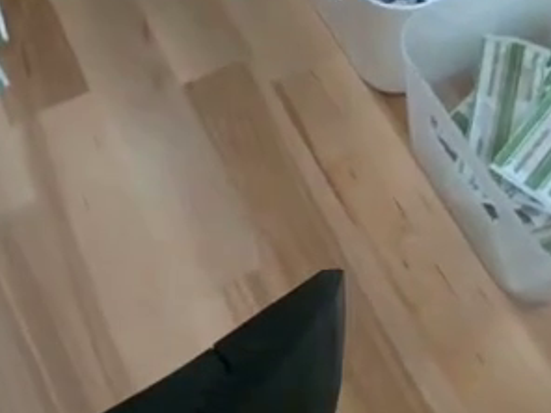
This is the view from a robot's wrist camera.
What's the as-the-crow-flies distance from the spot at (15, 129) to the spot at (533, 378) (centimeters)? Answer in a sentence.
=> A straight line from the spot at (15, 129) to the spot at (533, 378) would be 29.2 centimeters long.
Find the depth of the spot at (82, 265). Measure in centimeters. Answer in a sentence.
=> Along the camera's viewing axis, the spot at (82, 265) is 31.6 centimeters out.
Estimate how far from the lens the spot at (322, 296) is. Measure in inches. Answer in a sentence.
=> Relative to the camera, the spot at (322, 296) sits at a depth of 3.6 inches.
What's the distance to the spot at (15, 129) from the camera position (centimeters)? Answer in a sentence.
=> The distance between the lens and the spot at (15, 129) is 35.2 centimeters.
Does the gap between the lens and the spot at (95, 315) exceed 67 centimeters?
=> Nope.
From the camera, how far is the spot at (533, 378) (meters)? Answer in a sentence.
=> The depth of the spot at (533, 378) is 0.262 meters.
